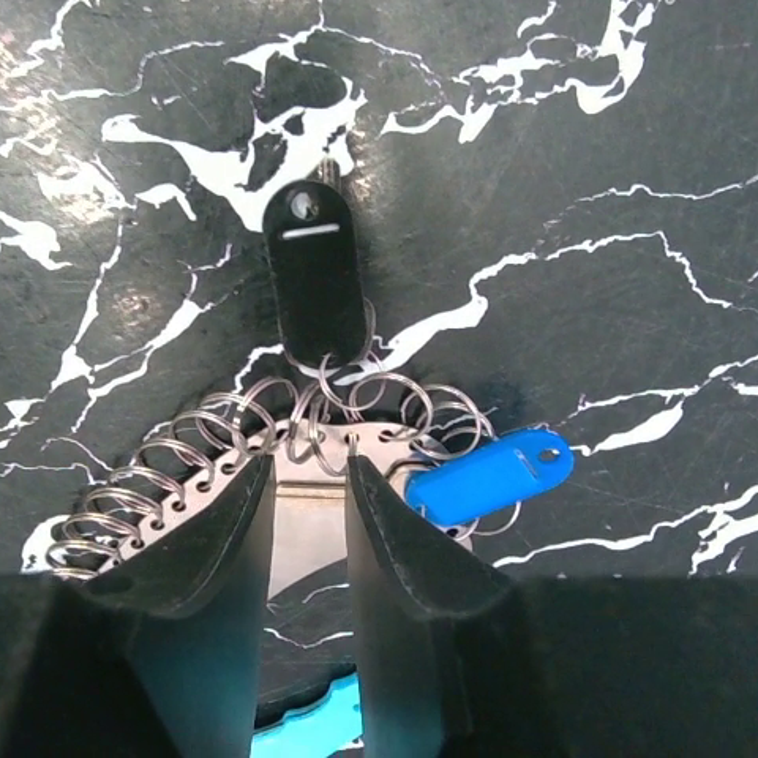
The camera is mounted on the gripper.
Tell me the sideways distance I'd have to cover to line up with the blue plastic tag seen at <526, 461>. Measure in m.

0.059 m right

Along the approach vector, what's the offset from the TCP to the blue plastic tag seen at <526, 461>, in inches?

0.5 in

